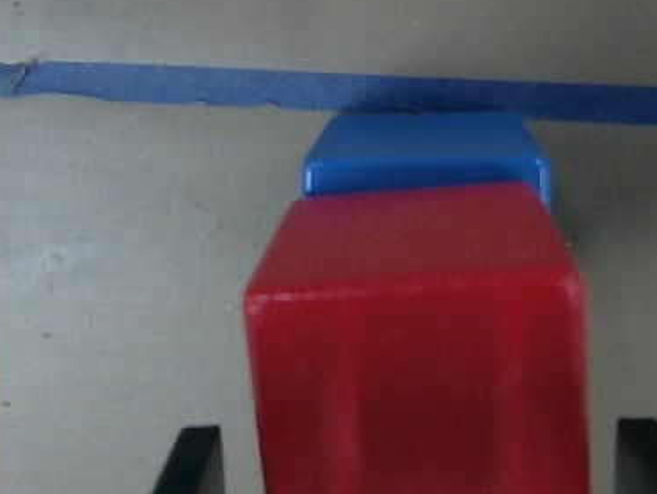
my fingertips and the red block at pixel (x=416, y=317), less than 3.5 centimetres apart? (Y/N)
N
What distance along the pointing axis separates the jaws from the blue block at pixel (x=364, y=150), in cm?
1.8 centimetres
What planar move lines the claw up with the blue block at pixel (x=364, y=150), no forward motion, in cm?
1.0 centimetres to the left, then 5.9 centimetres up
